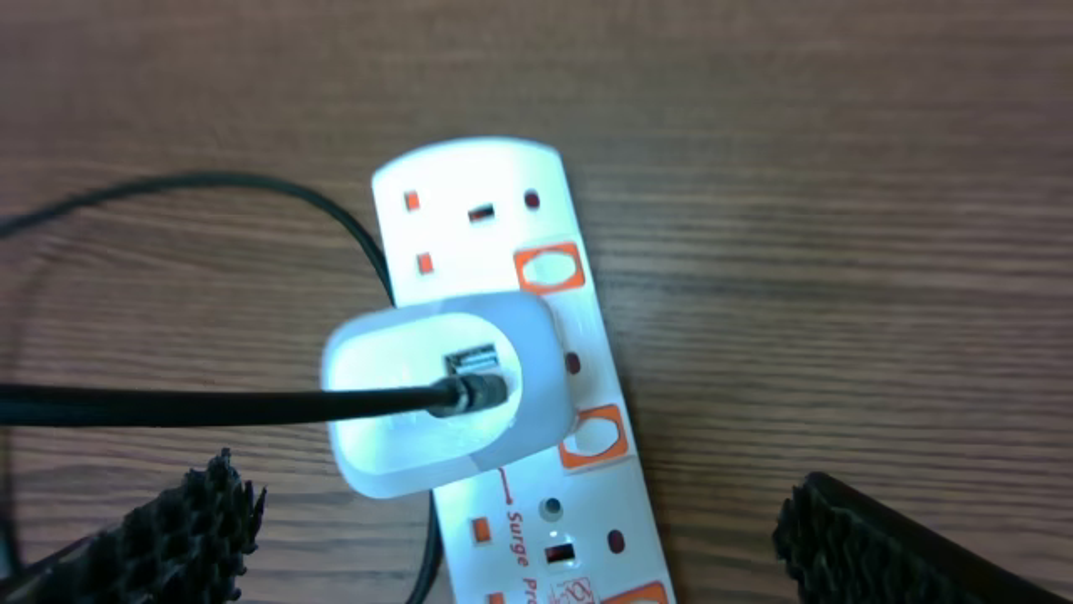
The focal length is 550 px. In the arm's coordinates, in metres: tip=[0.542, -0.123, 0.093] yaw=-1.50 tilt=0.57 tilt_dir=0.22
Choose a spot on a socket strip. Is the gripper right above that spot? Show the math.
Socket strip: pixel (545, 520)
Going straight down, the gripper lands at: (550, 456)
Offset right in the image ≈ -0.003 m
Offset up in the image ≈ -0.022 m
Image right, in the arm's axes = (cos(yaw), sin(yaw)) = (cos(-1.50), sin(-1.50)) = (0.071, -0.997)
Image up, in the arm's axes = (-sin(yaw), cos(yaw)) = (0.997, 0.071)
Move = offset right × image right + offset up × image up = -0.003 × (0.071, -0.997) + (-0.022) × (0.997, 0.071) = (-0.022, 0.001) m
New position = tip + move = (0.542, -0.123) + (-0.022, 0.001) = (0.520, -0.122) m
Distance to move = √((-0.022)² + 0.001²) = 0.022 m
Lined up (within 0.02 m)? 0.022 ≥ 0.02, so no
